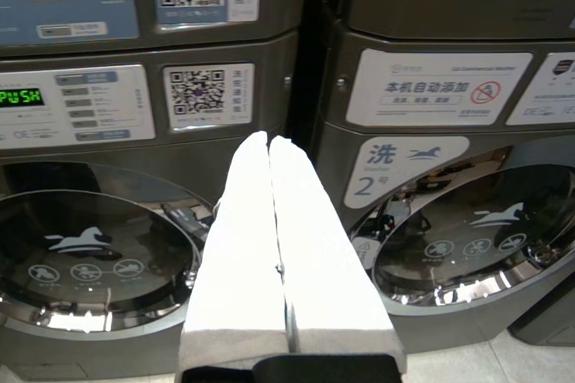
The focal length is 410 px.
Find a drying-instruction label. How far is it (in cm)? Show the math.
Position in the image: (415, 88)
Edge pixels: (353, 87), (512, 91)
Size in the image = √((512 - 353)² + (91 - 87)²) = 159 px
Physical size ≈ 19.4 cm
Distance from the camera = focal length × physical size / size in the image = 410 × 19.4 / 159 = 50.0 cm
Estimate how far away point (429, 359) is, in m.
1.176
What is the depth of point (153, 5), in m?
0.392
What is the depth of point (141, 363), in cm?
106.0
